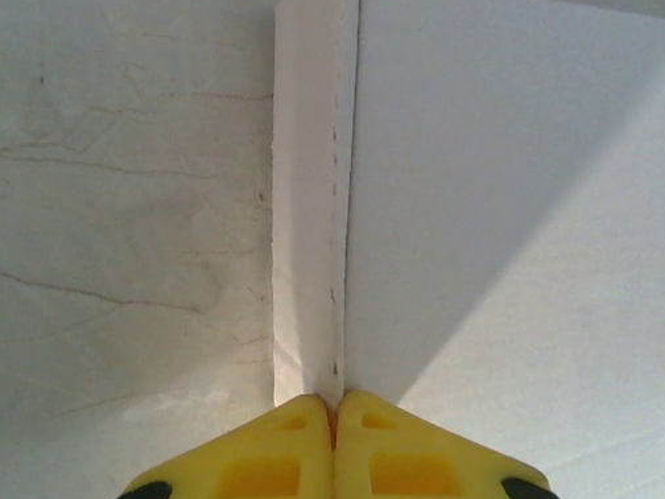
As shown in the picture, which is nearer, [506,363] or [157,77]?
[157,77]

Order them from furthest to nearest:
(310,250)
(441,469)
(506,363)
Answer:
(506,363) → (310,250) → (441,469)

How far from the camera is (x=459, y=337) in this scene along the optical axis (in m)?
0.10

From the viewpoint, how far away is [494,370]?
4.36 inches

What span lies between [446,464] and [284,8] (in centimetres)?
7.9

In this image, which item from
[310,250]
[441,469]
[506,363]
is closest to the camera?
[441,469]

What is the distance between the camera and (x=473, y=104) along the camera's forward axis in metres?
0.09

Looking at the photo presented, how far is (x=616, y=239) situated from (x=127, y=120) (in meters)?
0.11

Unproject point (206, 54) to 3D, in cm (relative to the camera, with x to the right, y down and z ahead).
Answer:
(-2.3, -3.5, 9.3)

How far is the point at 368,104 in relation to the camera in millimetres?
80

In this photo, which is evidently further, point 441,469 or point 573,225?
point 573,225

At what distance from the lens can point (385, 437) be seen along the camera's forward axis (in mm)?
75

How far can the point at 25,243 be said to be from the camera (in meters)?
0.09

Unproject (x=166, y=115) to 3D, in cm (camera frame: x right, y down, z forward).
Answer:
(-3.0, -2.4, 9.2)

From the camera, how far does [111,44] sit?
85 mm

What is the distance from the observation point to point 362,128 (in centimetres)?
8.1

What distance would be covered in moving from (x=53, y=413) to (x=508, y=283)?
91 mm

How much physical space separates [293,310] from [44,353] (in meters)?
0.04

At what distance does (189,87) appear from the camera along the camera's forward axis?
0.09m

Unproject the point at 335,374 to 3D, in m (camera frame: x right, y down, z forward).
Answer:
(0.001, 0.021, 0.090)

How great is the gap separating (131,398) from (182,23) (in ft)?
0.23

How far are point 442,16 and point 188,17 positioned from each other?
44 millimetres
